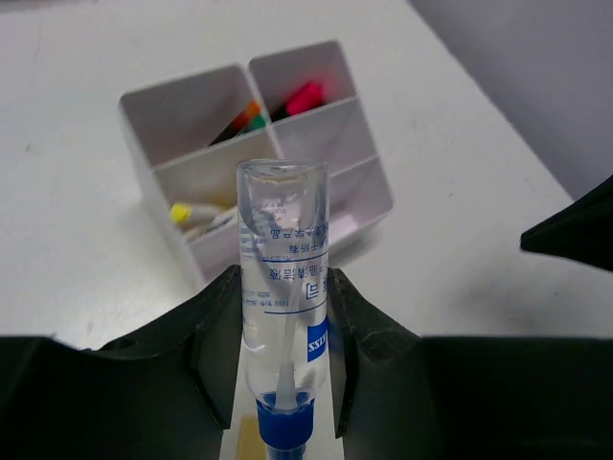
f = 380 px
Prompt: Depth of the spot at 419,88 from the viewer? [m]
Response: 0.537m.

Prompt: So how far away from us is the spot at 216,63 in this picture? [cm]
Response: 44.8cm.

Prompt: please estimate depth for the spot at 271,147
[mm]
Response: 293mm.

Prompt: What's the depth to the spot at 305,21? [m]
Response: 0.525m.

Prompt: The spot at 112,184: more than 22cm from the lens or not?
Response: Yes.

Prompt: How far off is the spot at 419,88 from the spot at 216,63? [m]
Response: 0.285m.

